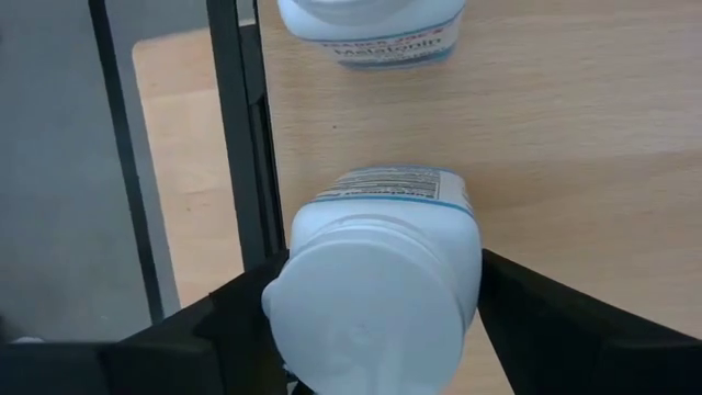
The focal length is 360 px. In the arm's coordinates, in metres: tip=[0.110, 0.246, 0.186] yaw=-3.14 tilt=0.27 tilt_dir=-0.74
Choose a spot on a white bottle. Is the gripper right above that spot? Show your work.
White bottle: at (369, 301)
Going straight down, the gripper lands at: (386, 263)
Error right in the image ≈ 0.001 m
Error up in the image ≈ 0.006 m (measured in the arm's xy plane; from this camera angle, the point appears below the landing spot)
Image right, in the arm's axes = (cos(yaw), sin(yaw)) = (cos(-3.14), sin(-3.14)) = (-1.000, -0.002)
Image up, in the arm's axes = (-sin(yaw), cos(yaw)) = (0.002, -1.000)
Move = error right · image right + error up · image up = 0.001 · (-1.000, -0.002) + 0.006 · (0.002, -1.000) = (-0.001, -0.006) m
New position = tip + move = (0.110, 0.246) + (-0.001, -0.006) = (0.109, 0.240) m
Distance to move = √((-0.001)² + (-0.006)²) = 0.006 m
Lined up (within 0.02 m)? 0.006 < 0.02, so yes
